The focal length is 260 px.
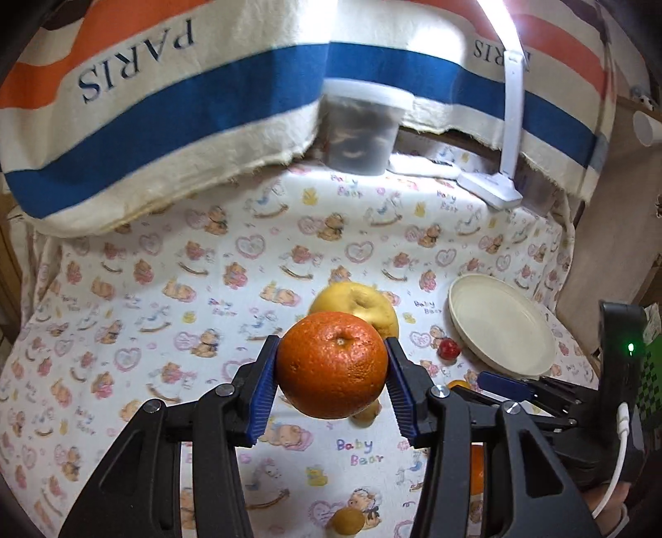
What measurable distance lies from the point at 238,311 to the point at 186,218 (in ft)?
0.403

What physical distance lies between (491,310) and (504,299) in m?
0.046

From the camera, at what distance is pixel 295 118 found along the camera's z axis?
0.644 feet

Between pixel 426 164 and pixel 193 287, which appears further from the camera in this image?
pixel 426 164

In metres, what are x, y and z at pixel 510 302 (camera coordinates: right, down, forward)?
(0.296, 0.043, 0.338)

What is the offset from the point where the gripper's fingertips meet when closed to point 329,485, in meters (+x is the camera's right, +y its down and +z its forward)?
(0.001, 0.124, 0.014)

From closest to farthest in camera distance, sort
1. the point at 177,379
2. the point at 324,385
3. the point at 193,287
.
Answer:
the point at 324,385 → the point at 177,379 → the point at 193,287

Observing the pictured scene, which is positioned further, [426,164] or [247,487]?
[426,164]

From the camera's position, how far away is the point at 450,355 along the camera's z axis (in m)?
0.246

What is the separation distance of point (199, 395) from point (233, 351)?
5.9 centimetres

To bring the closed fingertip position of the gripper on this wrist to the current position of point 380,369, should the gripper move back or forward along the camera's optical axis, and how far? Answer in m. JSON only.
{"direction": "back", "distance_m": 0.036}

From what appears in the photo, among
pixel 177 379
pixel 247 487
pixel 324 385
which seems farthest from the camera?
pixel 177 379

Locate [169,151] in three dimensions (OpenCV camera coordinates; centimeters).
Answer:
(-14.0, -10.9, 17.0)

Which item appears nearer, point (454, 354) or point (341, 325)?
point (341, 325)

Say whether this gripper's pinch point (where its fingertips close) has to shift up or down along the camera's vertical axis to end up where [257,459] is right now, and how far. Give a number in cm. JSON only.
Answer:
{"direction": "down", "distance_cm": 10.8}

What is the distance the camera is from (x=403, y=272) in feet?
1.115

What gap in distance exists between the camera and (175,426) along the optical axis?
0.195 ft

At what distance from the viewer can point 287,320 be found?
10.94 inches

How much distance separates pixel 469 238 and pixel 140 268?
17.87 inches

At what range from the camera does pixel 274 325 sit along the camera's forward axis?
0.268 metres

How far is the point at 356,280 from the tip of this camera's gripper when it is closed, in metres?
0.204

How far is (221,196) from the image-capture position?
0.241 meters

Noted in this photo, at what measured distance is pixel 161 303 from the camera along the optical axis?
10.39 inches

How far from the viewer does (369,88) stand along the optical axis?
199mm

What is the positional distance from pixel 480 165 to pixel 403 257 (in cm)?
25.0

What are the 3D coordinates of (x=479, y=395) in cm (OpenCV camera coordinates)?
(11.1, 8.8, 14.9)

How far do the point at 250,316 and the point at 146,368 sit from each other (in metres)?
0.132
